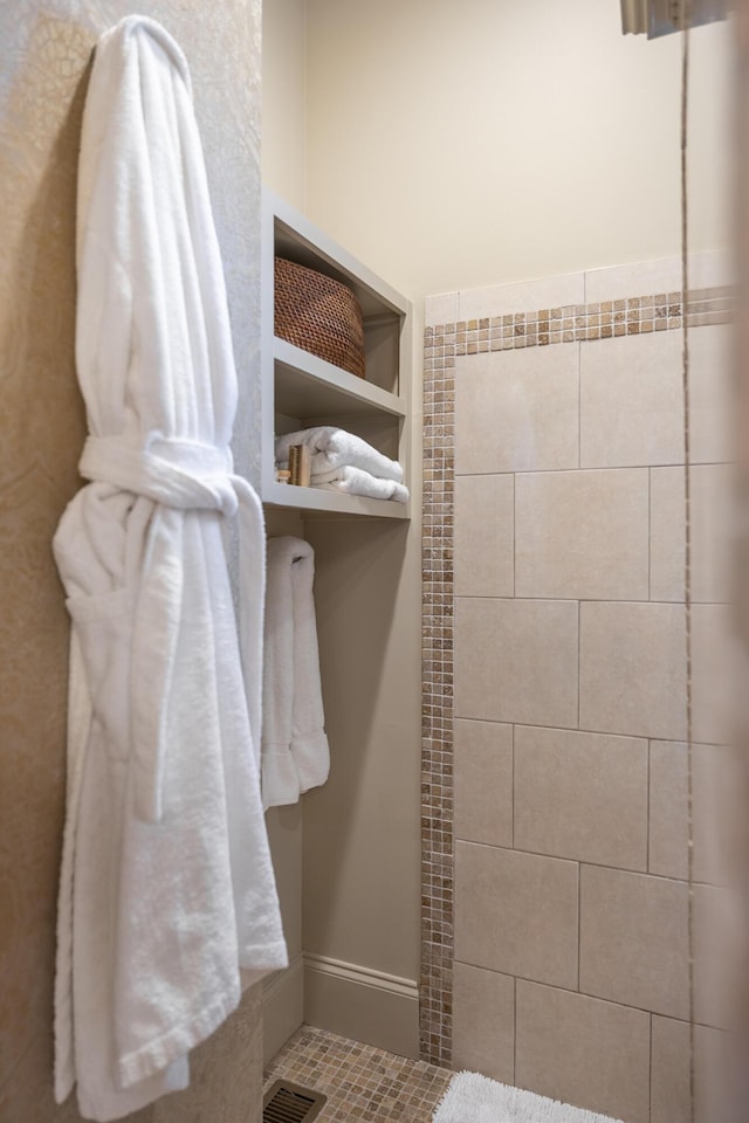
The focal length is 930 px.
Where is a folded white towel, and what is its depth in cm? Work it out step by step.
Location: (290, 677)
Edge pixels: (288, 537), (293, 801)
Apparent size = sqrt((293 - 288)^2 + (801 - 537)^2) = 264 px
Physical size ≈ 58.8 cm
Depth = focal length * physical size / apparent size = 930 * 58.8 / 264 = 207.1 cm
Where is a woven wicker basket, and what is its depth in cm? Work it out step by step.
Location: (318, 316)
Edge pixels: (275, 260), (363, 377)
Apparent size = sqrt((363 - 275)^2 + (377 - 260)^2) = 146 px
Physical size ≈ 29.2 cm
Depth = focal length * physical size / apparent size = 930 * 29.2 / 146 = 186.0 cm
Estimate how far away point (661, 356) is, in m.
1.936
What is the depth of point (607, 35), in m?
1.973
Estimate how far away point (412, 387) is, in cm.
219.1
